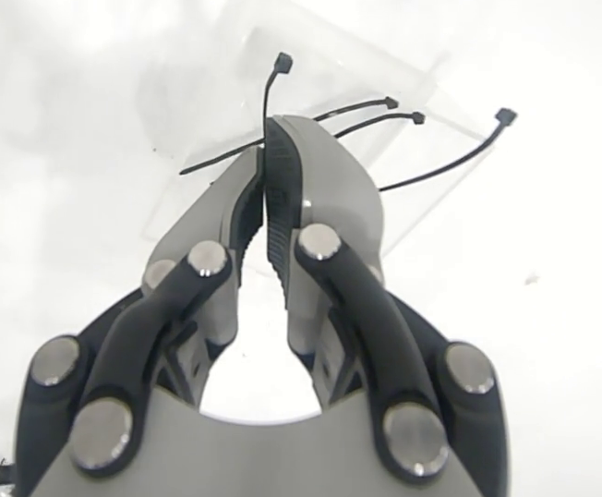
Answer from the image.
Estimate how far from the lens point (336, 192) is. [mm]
101 millimeters
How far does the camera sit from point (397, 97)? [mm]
168 millimeters
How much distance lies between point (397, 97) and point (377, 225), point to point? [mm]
92 millimeters
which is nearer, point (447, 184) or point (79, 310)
point (447, 184)
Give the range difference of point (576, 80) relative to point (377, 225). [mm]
72 millimeters
